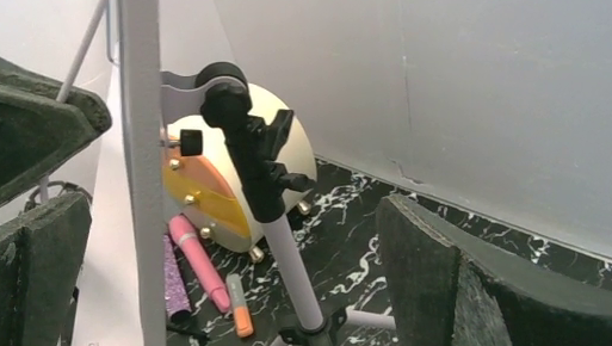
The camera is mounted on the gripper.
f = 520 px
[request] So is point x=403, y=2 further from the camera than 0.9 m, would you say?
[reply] no
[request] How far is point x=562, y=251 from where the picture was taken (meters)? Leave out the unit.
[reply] 0.775
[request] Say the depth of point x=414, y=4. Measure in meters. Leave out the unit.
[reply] 0.719
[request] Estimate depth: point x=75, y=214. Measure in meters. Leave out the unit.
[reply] 0.134
